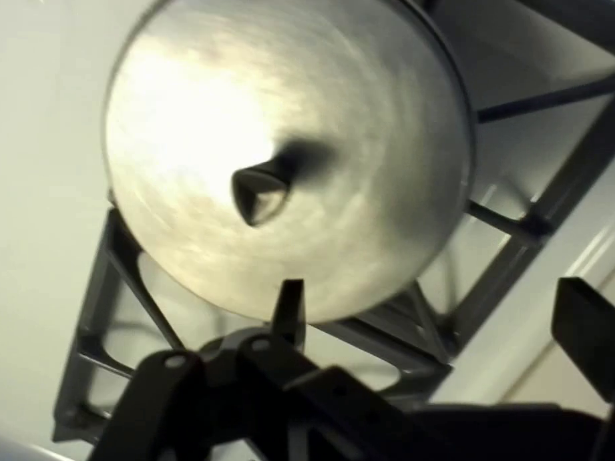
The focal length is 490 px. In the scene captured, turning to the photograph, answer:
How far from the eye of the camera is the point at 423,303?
299 mm

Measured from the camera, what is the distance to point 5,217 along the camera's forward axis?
1.188 feet

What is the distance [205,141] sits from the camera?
0.672 ft

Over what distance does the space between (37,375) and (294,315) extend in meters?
0.377

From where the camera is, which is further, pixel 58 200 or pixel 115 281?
pixel 115 281

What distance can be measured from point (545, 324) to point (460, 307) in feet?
0.183

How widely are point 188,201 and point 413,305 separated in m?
0.177

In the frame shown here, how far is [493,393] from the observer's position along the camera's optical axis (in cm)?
34.4

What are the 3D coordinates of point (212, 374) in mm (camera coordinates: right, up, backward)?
(-22, -33, -114)

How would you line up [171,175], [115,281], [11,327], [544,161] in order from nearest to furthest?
[171,175] < [544,161] < [115,281] < [11,327]

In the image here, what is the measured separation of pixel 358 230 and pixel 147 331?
0.259m

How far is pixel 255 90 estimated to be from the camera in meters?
0.193

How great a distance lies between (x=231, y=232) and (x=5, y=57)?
0.677 ft

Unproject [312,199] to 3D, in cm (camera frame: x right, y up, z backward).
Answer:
(0.2, 1.3, -20.6)

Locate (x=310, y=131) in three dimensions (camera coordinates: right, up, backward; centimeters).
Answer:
(0.1, 4.0, -19.6)

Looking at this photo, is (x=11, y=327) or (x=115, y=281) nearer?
(x=115, y=281)

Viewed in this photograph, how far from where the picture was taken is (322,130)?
0.195 meters

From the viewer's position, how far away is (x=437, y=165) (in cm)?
19.2

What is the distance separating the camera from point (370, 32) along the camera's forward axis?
0.585 ft

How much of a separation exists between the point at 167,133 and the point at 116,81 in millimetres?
28

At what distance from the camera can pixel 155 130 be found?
0.208m

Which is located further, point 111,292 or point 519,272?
point 111,292

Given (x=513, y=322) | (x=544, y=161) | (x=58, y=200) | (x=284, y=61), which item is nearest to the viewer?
(x=284, y=61)
